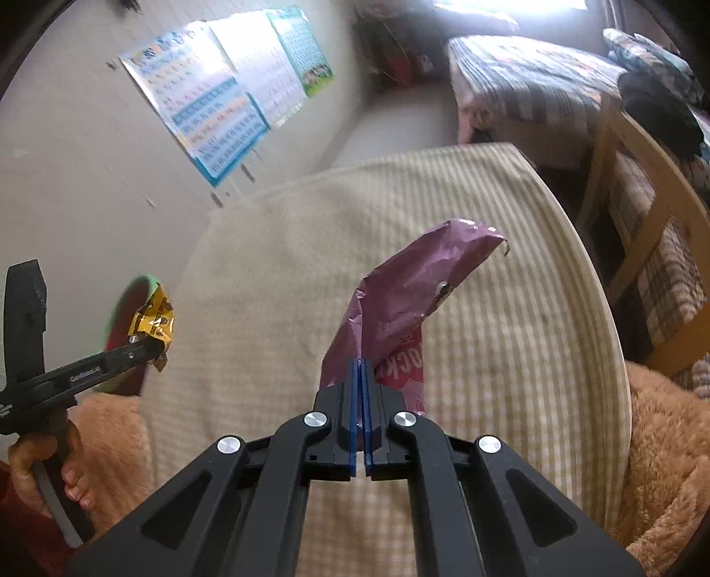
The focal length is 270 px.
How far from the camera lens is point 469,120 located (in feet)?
1.311

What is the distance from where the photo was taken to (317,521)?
0.512ft

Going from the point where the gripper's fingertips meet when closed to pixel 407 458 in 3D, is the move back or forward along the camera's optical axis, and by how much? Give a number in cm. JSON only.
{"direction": "back", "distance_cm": 6.2}

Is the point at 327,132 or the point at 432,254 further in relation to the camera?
the point at 327,132

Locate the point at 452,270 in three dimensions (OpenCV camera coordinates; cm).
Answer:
(4.4, -1.3, 11.9)

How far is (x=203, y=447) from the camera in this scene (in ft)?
0.717

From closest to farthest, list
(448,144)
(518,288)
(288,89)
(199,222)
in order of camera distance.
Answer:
(518,288) → (199,222) → (288,89) → (448,144)

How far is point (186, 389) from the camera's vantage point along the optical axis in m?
0.265

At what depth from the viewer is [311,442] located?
70 mm

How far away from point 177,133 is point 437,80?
2.201 meters

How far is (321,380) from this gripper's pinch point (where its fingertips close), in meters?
0.019

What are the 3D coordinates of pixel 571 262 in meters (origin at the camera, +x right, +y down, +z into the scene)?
(0.192, -0.033, 0.186)

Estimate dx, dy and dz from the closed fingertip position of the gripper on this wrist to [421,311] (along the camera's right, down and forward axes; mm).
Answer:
(29, -31, -8)

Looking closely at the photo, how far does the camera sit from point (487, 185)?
27.9 centimetres

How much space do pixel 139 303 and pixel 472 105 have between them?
0.756 metres

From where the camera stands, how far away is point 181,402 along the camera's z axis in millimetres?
258

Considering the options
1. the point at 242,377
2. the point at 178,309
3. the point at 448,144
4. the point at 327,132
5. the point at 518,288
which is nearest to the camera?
the point at 518,288

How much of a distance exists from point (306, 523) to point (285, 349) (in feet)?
0.527

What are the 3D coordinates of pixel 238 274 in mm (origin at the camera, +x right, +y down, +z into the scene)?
(-153, -33, 335)

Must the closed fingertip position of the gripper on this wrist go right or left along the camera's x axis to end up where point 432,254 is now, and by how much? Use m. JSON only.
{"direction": "right", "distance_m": 0.036}

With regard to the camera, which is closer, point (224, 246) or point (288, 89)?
point (224, 246)

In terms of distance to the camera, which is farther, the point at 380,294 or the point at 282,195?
the point at 282,195

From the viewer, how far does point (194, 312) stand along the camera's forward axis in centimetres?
33.0

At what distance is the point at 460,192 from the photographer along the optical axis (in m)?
0.284

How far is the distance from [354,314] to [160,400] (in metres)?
0.312

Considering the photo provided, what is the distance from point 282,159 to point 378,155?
504 mm

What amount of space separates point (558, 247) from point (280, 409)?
11.65 inches
